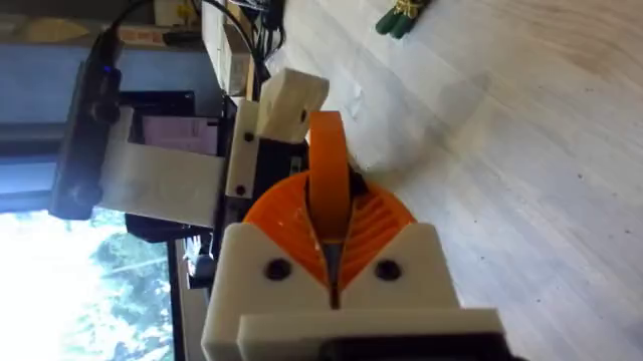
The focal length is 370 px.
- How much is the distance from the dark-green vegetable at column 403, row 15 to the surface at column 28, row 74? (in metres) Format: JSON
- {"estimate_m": 3.804}
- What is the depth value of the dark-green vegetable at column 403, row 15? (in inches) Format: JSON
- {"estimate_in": 14.5}
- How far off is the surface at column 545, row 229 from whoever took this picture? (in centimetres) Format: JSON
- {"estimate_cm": 26.1}
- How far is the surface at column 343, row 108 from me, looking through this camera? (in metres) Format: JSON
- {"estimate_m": 0.547}
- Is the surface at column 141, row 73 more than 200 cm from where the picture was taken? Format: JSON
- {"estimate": true}
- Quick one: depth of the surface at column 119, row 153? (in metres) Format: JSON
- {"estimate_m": 0.286}
